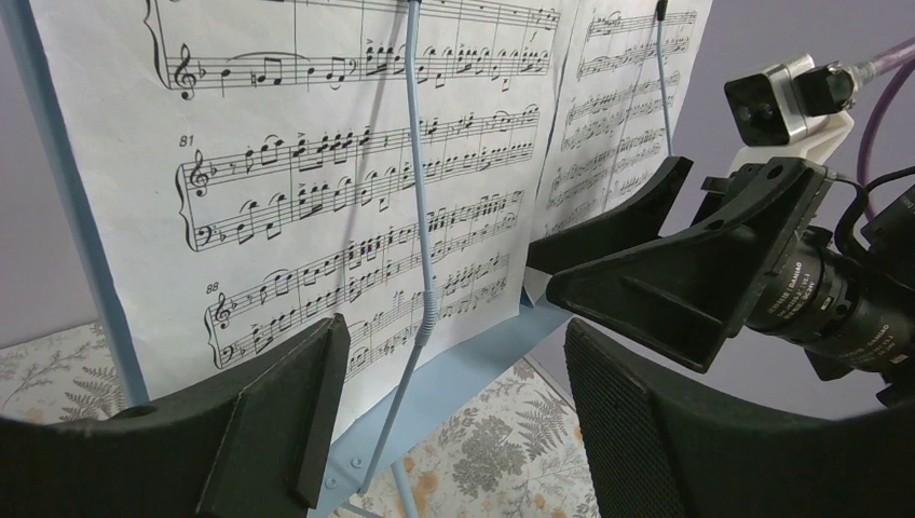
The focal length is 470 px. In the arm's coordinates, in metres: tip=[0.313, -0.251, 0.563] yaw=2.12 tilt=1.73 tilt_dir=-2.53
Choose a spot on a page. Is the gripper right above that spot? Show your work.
Page: pixel (233, 99)
Where the gripper would land: (376, 448)
Error right in the image ≈ -0.078 m
Error up in the image ≈ 0.017 m
Image right, in the arm's axes = (cos(yaw), sin(yaw)) = (cos(2.12), sin(2.12)) = (-0.522, 0.853)
Image up, in the arm's axes = (-sin(yaw), cos(yaw)) = (-0.853, -0.522)
Move = error right × image right + error up × image up = -0.078 × (-0.522, 0.853) + 0.017 × (-0.853, -0.522) = (0.026, -0.075) m
Goal = tip + move = (0.313, -0.251) + (0.026, -0.075) = (0.339, -0.326) m
Distance to move = √(0.026² + (-0.075)²) = 0.079 m
Lined up (within 0.02 m)? 0.079 ≥ 0.02, so no
